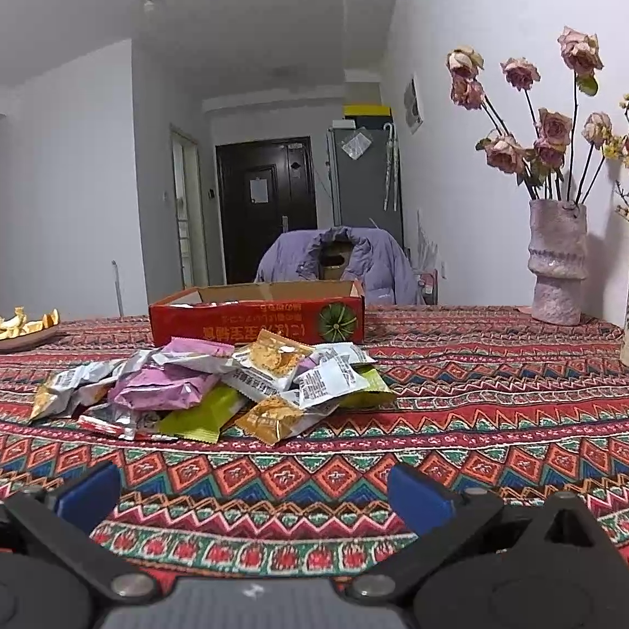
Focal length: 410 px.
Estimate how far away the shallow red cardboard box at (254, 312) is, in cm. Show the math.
Physical size ≈ 32.2 cm
Endpoints: (149, 314), (364, 311)
Apparent size = √((364 - 149)² + (314 - 311)²) = 215 px
Depth = focal length · physical size / apparent size = 410 · 32.2 / 215 = 61.4 cm
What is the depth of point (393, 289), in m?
1.369
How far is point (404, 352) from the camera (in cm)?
52.7
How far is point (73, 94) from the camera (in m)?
2.568
